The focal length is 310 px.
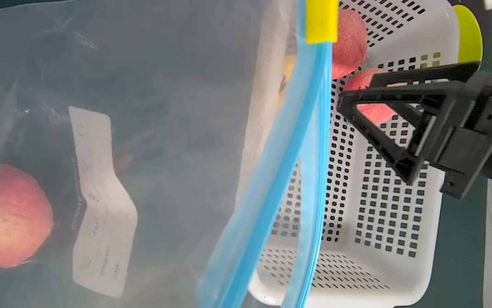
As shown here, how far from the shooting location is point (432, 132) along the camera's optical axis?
208 millimetres

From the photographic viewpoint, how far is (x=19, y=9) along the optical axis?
10.57 inches

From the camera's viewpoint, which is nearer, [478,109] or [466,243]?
[478,109]

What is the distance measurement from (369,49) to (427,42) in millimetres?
66

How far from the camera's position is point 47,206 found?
0.27 meters

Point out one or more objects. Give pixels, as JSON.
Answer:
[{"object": "blue zipper", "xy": [269, 179]}, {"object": "yellow slider", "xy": [321, 19]}, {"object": "clear zip-top bag", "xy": [67, 70]}]

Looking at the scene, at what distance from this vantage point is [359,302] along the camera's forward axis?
31.4 centimetres

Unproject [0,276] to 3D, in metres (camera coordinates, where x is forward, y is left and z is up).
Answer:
(0.247, 0.220, -0.102)

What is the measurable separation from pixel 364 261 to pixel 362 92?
0.806ft

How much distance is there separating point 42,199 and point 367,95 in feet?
0.98

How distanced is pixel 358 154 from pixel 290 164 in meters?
0.40

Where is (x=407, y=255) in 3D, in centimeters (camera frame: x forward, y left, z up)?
(39.6, -19.9, -11.9)

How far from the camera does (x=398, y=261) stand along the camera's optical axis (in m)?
0.40

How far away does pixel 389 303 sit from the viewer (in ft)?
1.12

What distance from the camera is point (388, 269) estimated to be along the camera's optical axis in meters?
0.40

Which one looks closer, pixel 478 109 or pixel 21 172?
pixel 478 109

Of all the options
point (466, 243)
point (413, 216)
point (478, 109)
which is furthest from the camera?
point (466, 243)

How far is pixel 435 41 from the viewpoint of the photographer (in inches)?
16.65
